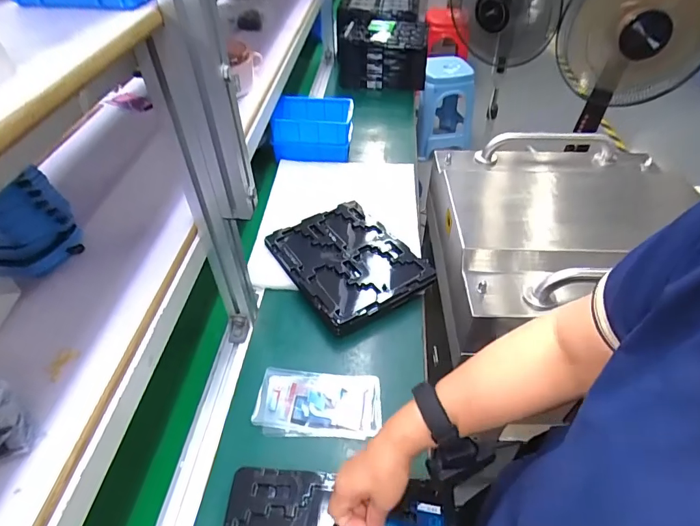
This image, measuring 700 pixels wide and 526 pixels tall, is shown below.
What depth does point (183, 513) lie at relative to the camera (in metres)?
0.55

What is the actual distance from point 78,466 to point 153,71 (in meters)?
0.38

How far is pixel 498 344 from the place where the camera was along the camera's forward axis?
0.45 m

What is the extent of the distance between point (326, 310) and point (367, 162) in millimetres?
515

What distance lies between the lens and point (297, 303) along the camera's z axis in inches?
30.07

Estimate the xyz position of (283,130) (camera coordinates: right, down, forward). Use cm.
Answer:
(-15.9, -31.5, 100.9)

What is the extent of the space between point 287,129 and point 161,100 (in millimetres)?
575

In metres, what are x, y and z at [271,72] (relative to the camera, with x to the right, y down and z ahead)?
(-0.244, -0.593, 1.323)

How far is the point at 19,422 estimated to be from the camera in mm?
359

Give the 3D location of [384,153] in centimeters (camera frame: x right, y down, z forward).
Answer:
(9.1, -28.6, 111.3)

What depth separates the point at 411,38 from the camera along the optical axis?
1362 millimetres

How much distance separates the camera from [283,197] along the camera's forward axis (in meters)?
1.15

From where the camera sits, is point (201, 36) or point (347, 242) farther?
point (347, 242)

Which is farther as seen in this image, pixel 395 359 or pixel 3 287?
pixel 395 359

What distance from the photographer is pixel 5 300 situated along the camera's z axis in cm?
47.0

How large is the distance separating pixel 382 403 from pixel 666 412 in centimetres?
47.6

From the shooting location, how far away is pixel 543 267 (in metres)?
0.73

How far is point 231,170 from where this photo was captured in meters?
0.51

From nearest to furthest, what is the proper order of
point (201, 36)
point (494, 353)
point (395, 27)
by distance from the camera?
point (201, 36), point (494, 353), point (395, 27)

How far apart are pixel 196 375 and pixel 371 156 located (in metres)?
0.69

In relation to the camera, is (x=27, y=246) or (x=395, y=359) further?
(x=395, y=359)

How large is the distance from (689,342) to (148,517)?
0.67 m

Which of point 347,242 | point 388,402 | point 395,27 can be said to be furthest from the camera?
point 395,27
